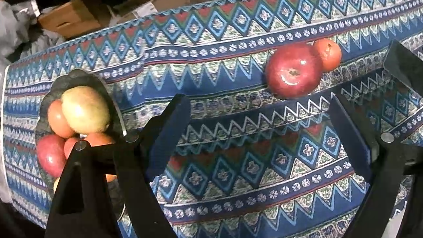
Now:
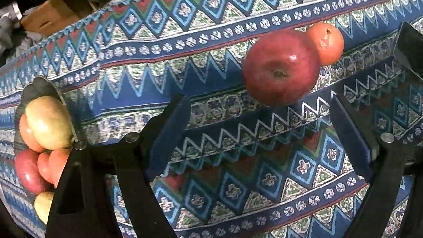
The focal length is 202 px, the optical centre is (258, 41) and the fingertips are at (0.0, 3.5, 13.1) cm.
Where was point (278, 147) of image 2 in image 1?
[289, 133]
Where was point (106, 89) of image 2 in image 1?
[150, 82]
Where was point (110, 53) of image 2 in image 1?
[155, 54]
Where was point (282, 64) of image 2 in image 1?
[296, 67]
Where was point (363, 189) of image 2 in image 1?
[356, 173]
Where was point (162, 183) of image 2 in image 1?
[194, 160]
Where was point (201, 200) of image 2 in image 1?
[226, 174]
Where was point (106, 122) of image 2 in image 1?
[149, 109]
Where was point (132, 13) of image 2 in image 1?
[173, 23]
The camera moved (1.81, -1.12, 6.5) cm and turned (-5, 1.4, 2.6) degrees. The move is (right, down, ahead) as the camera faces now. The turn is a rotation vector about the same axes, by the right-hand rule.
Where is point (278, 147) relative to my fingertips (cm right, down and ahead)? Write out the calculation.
Match in image 1: (289, 133)
Lens distortion: significant, but it mostly cancels in the depth
Without the rotation = (289, 133) rotated by (5, -1.4, -2.6) degrees = (287, 111)
Shift in y = 111 - 147 = -36 px
Pixels from centre = 111 - 41 = 70 px
Depth = (focal length · move down - pixels from centre · move ahead) / shift = (202 · (-1.12) - 70 · 6.5) / (-36) = (-226.24 - 455) / (-36) = -681.24 / (-36) = 18.9 cm
Right of the camera ≈ 2.1 cm
Down from the camera ≈ 11.1 cm
From the fingertips = (right, down, depth) - fingertips = (2.1, 11.1, 18.9) - (0.0, 3.5, 13.1) = (2.1, 7.6, 5.8) cm
Is that point where the fingertips would close? no
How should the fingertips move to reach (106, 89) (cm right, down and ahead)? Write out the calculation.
Match in image 1: (150, 82)
Lens distortion: too large to triangulate
Depth by eye ≈ 16.2 cm
Right of the camera ≈ -16.0 cm
Down from the camera ≈ 5.1 cm
From the fingertips = (right, down, depth) - fingertips = (-16.0, 5.1, 16.2) - (0.0, 3.5, 13.1) = (-16.0, 1.6, 3.1) cm
Is that point where the fingertips would close? no
